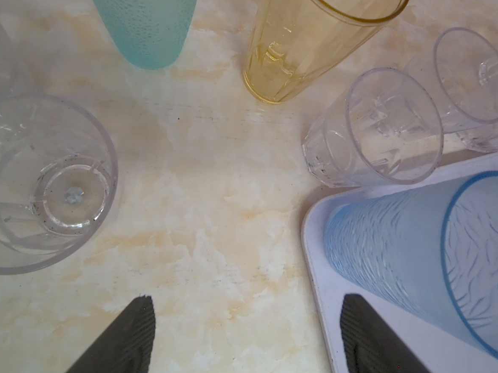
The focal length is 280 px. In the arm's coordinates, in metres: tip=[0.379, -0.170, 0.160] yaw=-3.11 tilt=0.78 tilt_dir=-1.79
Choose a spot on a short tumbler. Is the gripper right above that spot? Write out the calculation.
Short tumbler: pixel (426, 245)
Spot straight below the gripper: (199, 272)
Offset right in the picture ~ 0.097 m
Offset up in the picture ~ 0.020 m
Picture right, in the arm's axes = (cos(yaw), sin(yaw)) = (cos(-3.11), sin(-3.11)) = (-1.000, -0.032)
Picture up, in the arm's axes = (-sin(yaw), cos(yaw)) = (0.032, -1.000)
Move = offset right * picture right + offset up * picture up = 0.097 * (-1.000, -0.032) + 0.020 * (0.032, -1.000) = (-0.096, -0.023) m
Target = tip + move = (0.379, -0.170) + (-0.096, -0.023) = (0.283, -0.193) m
Distance to move = sqrt((-0.096)**2 + (-0.023)**2) = 0.099 m
Lined up (within 0.02 m)? 0.099 >= 0.02, so no
